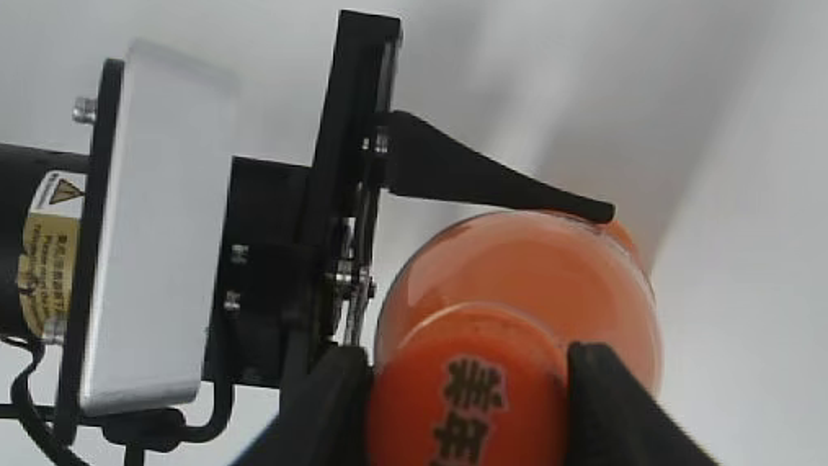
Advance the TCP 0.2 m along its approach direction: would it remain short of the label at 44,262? no
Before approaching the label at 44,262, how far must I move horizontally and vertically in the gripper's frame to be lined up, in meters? left by 0.111; down by 0.021
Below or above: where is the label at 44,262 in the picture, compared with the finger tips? above
